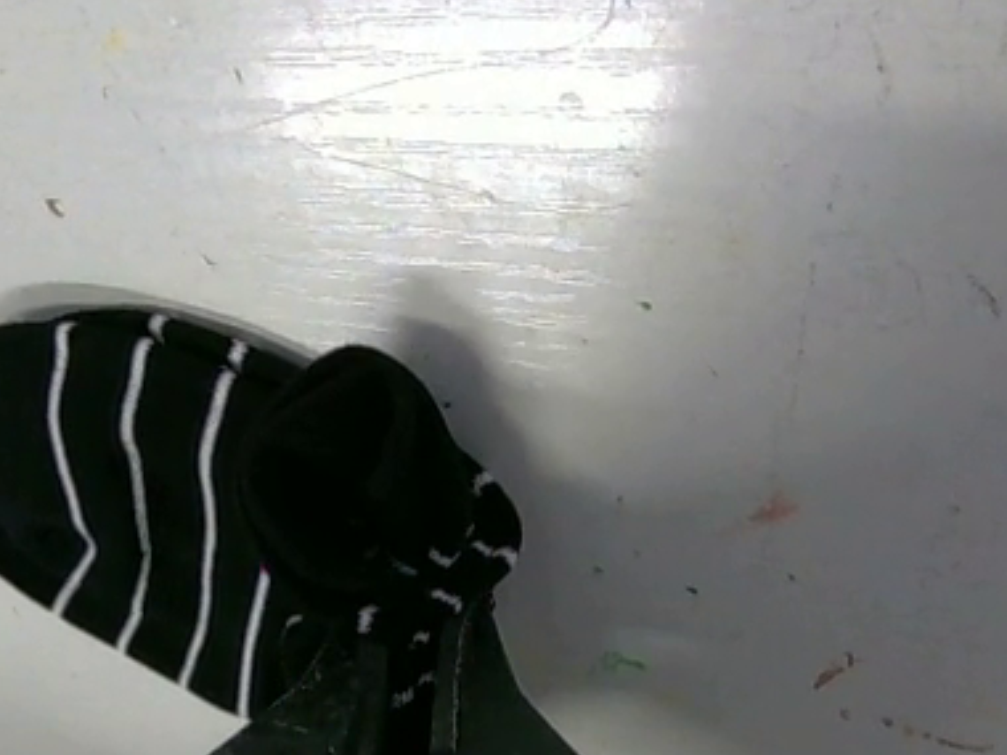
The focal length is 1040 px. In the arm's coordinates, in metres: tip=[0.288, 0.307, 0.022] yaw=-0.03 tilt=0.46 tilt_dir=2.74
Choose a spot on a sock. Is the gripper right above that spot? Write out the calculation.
Sock: pixel (178, 422)
Spot straight below the gripper: (454, 573)
Offset right in the picture ≈ -0.042 m
Offset up in the picture ≈ 0.020 m
Picture right, in the arm's axes = (cos(yaw), sin(yaw)) = (cos(-0.03), sin(-0.03)) = (1.000, -0.030)
Picture up, in the arm's axes = (-sin(yaw), cos(yaw)) = (0.030, 1.000)
Move = offset right × picture right + offset up × picture up = -0.042 × (1.000, -0.030) + 0.020 × (0.030, 1.000) = (-0.041, 0.021) m
Goal = tip + move = (0.288, 0.307) + (-0.041, 0.021) = (0.247, 0.328) m
Distance to move = √((-0.041)² + 0.021²) = 0.046 m
Lined up (within 0.02 m)? 0.046 ≥ 0.02, so no
